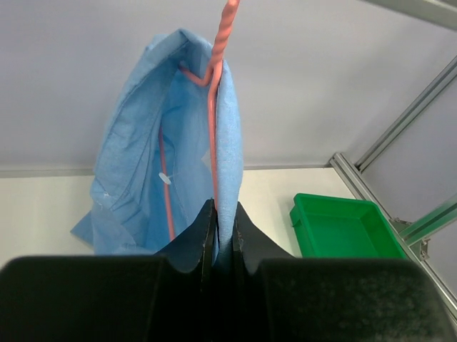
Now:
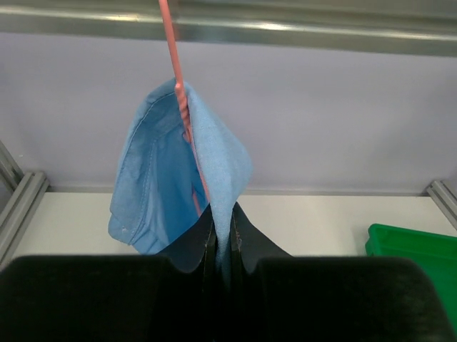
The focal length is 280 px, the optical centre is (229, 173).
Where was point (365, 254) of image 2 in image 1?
[290, 221]
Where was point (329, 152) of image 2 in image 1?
[258, 127]
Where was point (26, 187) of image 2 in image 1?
out of view
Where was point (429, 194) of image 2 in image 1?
[332, 165]
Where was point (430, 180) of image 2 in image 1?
[333, 153]
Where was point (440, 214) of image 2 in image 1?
[341, 181]
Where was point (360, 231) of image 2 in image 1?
[285, 200]
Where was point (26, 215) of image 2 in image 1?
out of view
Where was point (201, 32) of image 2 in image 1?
out of view
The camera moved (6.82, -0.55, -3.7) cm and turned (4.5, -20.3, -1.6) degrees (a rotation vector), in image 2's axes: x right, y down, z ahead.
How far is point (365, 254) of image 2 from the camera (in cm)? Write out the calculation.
In image 1: (290, 221)
Lens distortion: small
Corrected for the turn = (290, 221) rotated by (-4.5, 20.3, 1.6) degrees = (408, 257)
Shift in x = 408 - 365 = 43 px
Pixels from centre = 408 - 229 = 179 px
Depth = (focal length × move right - pixels from centre × move ahead) / shift = (280 × 6.82 - 179 × (-3.7)) / 43 = (1909.6 - (-662.3)) / 43 = 2571.9 / 43 = 59.8 cm
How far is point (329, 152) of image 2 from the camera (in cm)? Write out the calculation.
In image 1: (258, 127)
Lens distortion: small
Corrected for the turn = (258, 127) rotated by (-4.5, 20.3, 1.6) degrees = (367, 148)
Shift in x = 367 - 329 = 38 px
Pixels from centre = 367 - 229 = 138 px
Depth = (focal length × move right - pixels from centre × move ahead) / shift = (280 × 6.82 - 138 × (-3.7)) / 38 = (1909.6 - (-510.6)) / 38 = 2420.2 / 38 = 63.7 cm
